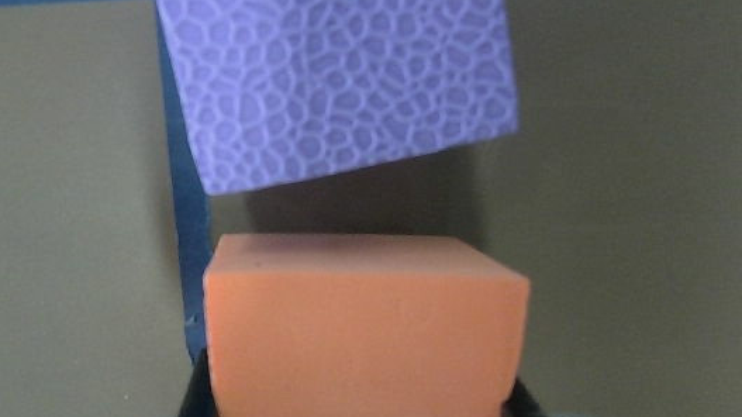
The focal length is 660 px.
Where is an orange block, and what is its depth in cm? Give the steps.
Pixel: (365, 350)
Edge pixels: (216, 397), (504, 397)
Apparent size = 504 - 216 = 288 px
Physical size ≈ 5.6 cm
Distance = focal length · physical size / apparent size = 660 · 5.6 / 288 = 12.8 cm
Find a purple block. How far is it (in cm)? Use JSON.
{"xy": [334, 11], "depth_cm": 11.2}
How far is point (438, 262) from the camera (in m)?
0.14
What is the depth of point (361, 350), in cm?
12.5
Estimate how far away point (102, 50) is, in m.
0.18
